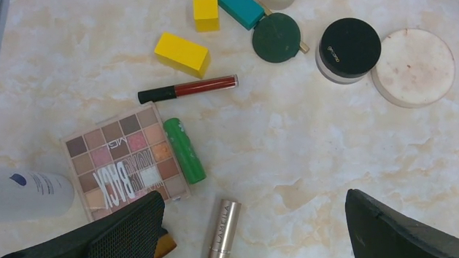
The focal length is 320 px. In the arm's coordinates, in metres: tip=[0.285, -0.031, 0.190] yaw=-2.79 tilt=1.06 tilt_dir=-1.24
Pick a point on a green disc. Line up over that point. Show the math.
Green disc: pixel (275, 40)
Where the gripper would land: (247, 208)
Gap right in the image ≈ 0.028 m
Gap up in the image ≈ 0.177 m
Image right, in the arm's axes = (cos(yaw), sin(yaw)) = (cos(-2.79), sin(-2.79)) = (-0.939, -0.344)
Image up, in the arm's axes = (-sin(yaw), cos(yaw)) = (0.344, -0.939)
Move = gap right · image right + gap up · image up = 0.028 · (-0.939, -0.344) + 0.177 · (0.344, -0.939) = (0.035, -0.176) m
Target = tip + move = (0.285, -0.031) + (0.035, -0.176) = (0.320, -0.207) m
Length of the move = √(0.035² + (-0.176)²) = 0.179 m
Already lined up (within 0.02 m)? 0.179 ≥ 0.02, so no
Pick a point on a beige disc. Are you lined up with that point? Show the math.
Beige disc: pixel (413, 73)
Where the gripper would land: (247, 208)
Gap right in the image ≈ 0.174 m
Gap up in the image ≈ 0.142 m
Image right, in the arm's axes = (cos(yaw), sin(yaw)) = (cos(-2.79), sin(-2.79)) = (-0.939, -0.344)
Image up, in the arm's axes = (-sin(yaw), cos(yaw)) = (0.344, -0.939)
Move = gap right · image right + gap up · image up = 0.174 · (-0.939, -0.344) + 0.142 · (0.344, -0.939) = (-0.115, -0.193) m
Target = tip + move = (0.285, -0.031) + (-0.115, -0.193) = (0.170, -0.224) m
Length of the move = √((-0.115)² + (-0.193)²) = 0.225 m
Lined up (within 0.02 m)? 0.225 ≥ 0.02, so no
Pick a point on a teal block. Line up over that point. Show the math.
Teal block: pixel (236, 3)
Where the gripper would land: (247, 208)
Gap right in the image ≈ -0.013 m
Gap up in the image ≈ 0.216 m
Image right, in the arm's axes = (cos(yaw), sin(yaw)) = (cos(-2.79), sin(-2.79)) = (-0.939, -0.344)
Image up, in the arm's axes = (-sin(yaw), cos(yaw)) = (0.344, -0.939)
Move = gap right · image right + gap up · image up = -0.013 · (-0.939, -0.344) + 0.216 · (0.344, -0.939) = (0.087, -0.198) m
Target = tip + move = (0.285, -0.031) + (0.087, -0.198) = (0.372, -0.229) m
Length of the move = √(0.087² + (-0.198)²) = 0.216 m
Already lined up (within 0.02 m)? 0.216 ≥ 0.02, so no
